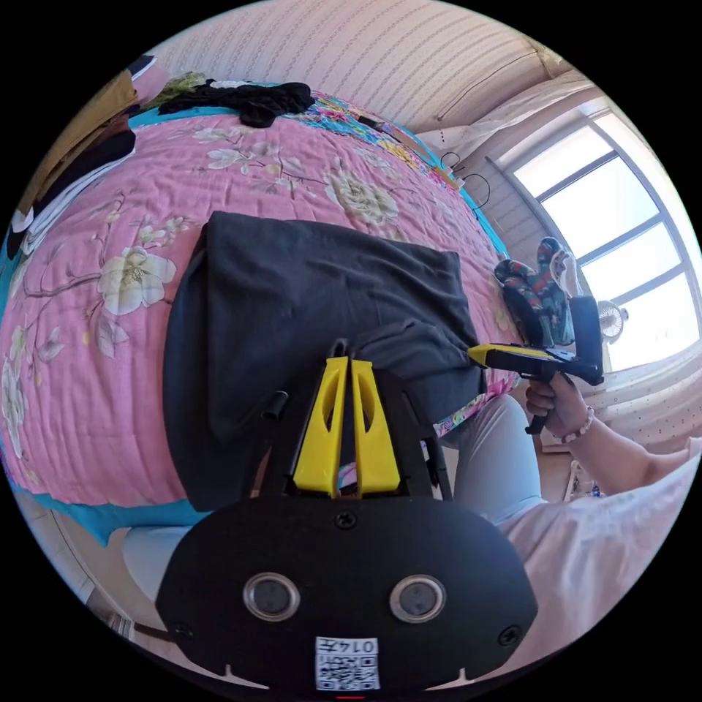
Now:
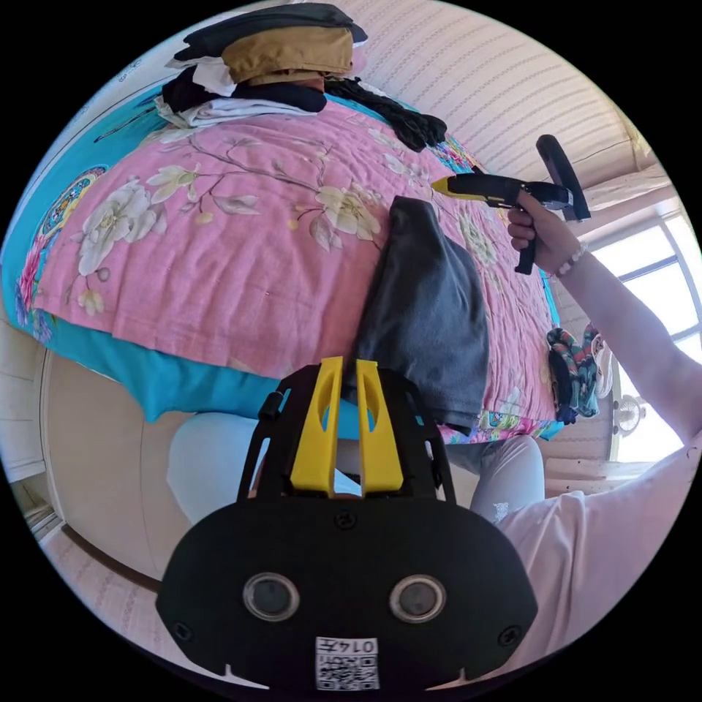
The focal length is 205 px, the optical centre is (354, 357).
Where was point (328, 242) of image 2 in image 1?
[111, 343]
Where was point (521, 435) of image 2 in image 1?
[495, 398]
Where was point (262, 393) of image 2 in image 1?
[142, 514]
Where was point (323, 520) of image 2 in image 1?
on the gripper
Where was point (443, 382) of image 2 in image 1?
hidden
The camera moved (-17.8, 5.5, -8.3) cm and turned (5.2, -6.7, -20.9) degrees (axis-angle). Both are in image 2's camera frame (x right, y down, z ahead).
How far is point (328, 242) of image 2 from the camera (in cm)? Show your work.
In image 1: (111, 343)
Lens distortion: too large to triangulate
Depth by eye ≈ 23.1 cm
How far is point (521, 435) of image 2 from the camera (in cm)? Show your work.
In image 1: (495, 398)
Lens distortion: too large to triangulate
Depth by eye ≈ 54.0 cm
